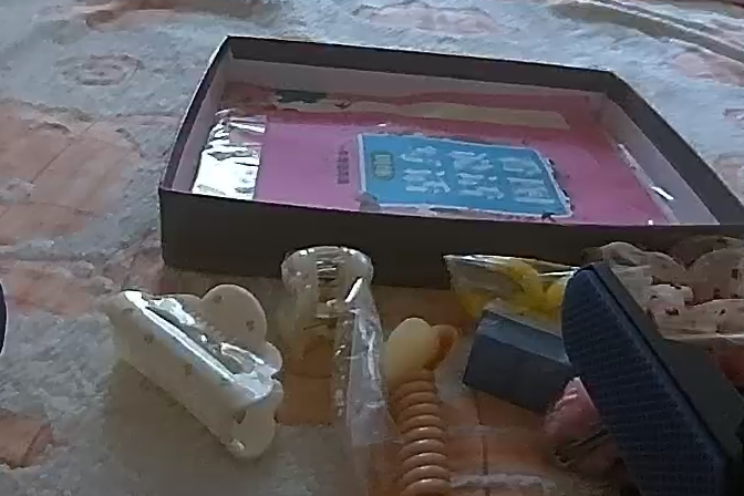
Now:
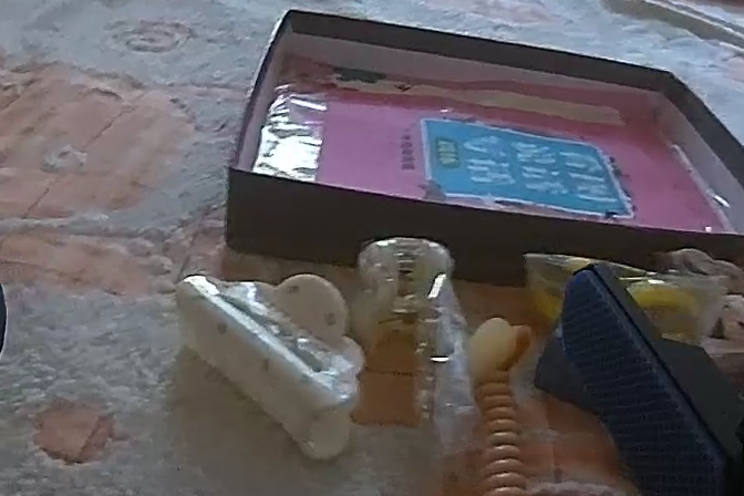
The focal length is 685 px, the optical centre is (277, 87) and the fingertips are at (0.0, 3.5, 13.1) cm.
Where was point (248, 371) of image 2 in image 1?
[174, 378]
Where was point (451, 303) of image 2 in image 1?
[367, 306]
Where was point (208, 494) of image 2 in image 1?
[140, 493]
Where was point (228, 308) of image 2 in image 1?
[157, 320]
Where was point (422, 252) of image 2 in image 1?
[342, 260]
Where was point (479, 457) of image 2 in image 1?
[398, 451]
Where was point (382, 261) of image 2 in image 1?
[303, 270]
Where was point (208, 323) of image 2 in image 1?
[137, 335]
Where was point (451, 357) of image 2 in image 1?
[362, 355]
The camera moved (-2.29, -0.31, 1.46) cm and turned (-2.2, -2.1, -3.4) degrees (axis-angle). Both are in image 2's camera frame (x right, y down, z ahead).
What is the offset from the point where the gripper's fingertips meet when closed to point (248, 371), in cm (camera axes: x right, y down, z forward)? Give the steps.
Same point in image 1: (174, 378)
Lens distortion: too large to triangulate
Depth ≈ 20.4 cm
Right of the camera ≈ -0.9 cm
Down from the camera ≈ 9.0 cm
Offset = (right, down, depth) - fingertips = (-0.9, 9.0, 20.4) - (0.0, 3.5, 13.1) = (-0.9, 5.5, 7.3) cm
Between the fingers? no
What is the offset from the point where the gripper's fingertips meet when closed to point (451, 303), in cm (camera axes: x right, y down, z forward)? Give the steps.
Same point in image 1: (367, 306)
Lens distortion: too large to triangulate
Depth ≈ 21.8 cm
Right of the camera ≈ 5.9 cm
Down from the camera ≈ 7.3 cm
Offset = (right, down, depth) - fingertips = (5.9, 7.3, 21.8) - (0.0, 3.5, 13.1) = (5.9, 3.8, 8.7) cm
Between the fingers? no
